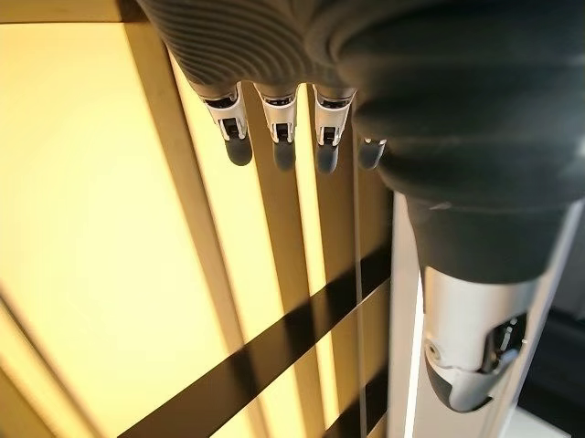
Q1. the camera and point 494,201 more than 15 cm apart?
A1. nope

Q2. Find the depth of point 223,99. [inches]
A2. The camera is 4 in from point 223,99.

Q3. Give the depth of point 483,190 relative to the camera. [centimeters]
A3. 6 cm, roughly.

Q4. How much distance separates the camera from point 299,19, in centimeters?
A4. Around 6 cm.

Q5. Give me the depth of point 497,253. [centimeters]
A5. 7 cm from the camera.

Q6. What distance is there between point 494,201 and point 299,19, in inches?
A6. Looks like 2 in.

